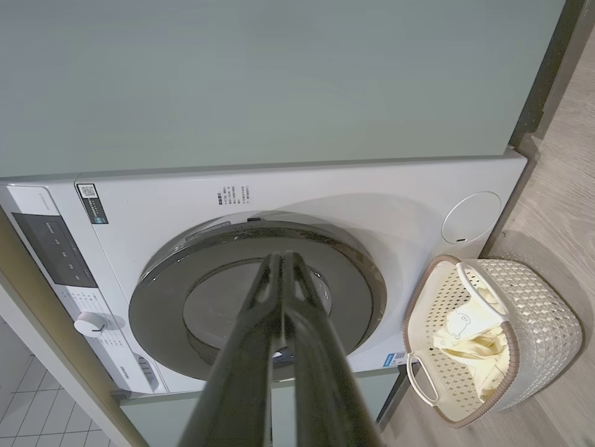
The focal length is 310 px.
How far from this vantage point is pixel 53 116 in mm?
333

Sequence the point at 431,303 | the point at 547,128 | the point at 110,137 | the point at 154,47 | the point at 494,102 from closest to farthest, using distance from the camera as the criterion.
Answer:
the point at 154,47 < the point at 110,137 < the point at 494,102 < the point at 547,128 < the point at 431,303

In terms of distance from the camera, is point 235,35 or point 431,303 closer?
point 235,35

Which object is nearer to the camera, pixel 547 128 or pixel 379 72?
pixel 379 72

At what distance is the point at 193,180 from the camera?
0.41m

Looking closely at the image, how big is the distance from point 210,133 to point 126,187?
5.46 inches

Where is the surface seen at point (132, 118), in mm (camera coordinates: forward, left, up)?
(354, 198, 125)

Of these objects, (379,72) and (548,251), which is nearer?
(379,72)

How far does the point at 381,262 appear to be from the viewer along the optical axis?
57.2 centimetres

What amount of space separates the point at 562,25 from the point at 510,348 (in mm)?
438

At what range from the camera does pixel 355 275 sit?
0.53m

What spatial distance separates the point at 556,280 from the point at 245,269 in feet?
1.66

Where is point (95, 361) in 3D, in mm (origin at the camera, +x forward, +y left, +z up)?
(647, 451, -307)

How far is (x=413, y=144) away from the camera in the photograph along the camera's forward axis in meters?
0.44

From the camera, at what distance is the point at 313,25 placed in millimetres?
336

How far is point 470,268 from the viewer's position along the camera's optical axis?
1.599 feet

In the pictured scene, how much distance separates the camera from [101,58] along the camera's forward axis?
31.3cm

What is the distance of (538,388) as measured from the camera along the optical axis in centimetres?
49.0

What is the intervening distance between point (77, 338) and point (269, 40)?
65.8 cm

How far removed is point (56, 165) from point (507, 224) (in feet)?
2.43

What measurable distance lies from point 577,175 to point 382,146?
0.30m

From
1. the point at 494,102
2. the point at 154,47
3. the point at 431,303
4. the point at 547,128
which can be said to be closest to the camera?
the point at 154,47

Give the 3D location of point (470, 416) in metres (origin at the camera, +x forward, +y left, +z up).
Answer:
(0.485, -0.278, -0.310)
